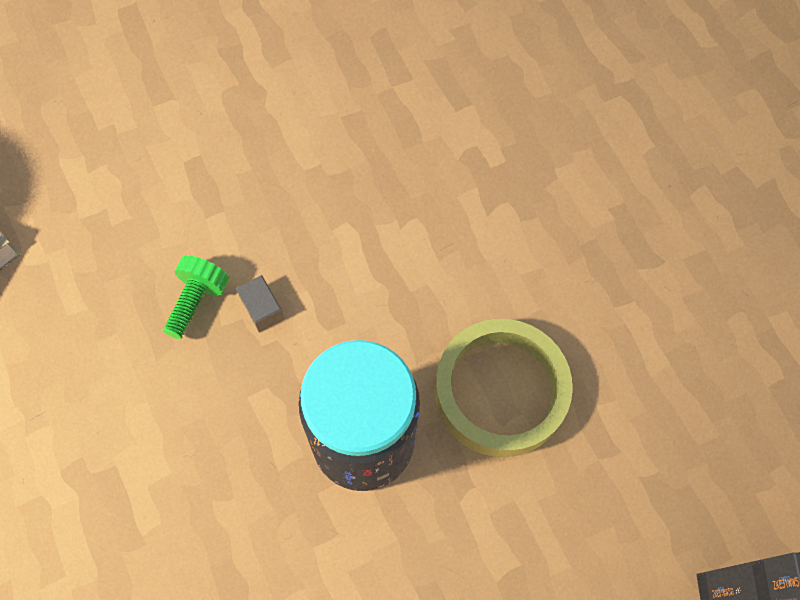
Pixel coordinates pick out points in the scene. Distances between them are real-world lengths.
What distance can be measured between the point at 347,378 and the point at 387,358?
26mm

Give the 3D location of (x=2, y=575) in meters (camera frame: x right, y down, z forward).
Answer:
(-0.267, 0.185, 0.575)

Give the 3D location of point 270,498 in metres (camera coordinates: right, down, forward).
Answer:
(-0.090, 0.139, 0.596)

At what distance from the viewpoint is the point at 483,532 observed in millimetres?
590

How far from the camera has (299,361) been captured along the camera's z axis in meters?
0.63

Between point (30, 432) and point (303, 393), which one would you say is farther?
point (30, 432)

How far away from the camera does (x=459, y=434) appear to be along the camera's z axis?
23.56 inches

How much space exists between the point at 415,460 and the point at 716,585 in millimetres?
212

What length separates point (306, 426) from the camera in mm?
506

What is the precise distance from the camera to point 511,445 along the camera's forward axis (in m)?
0.59

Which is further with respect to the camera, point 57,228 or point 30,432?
point 57,228

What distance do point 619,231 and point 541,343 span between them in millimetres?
128

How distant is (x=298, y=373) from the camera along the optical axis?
0.63 m

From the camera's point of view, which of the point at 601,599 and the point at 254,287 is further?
the point at 254,287

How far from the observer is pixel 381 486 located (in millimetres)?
590

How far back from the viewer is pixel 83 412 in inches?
24.29

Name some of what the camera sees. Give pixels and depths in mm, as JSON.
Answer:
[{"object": "bolt", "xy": [193, 291], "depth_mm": 626}]

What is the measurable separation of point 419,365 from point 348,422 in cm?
15.3
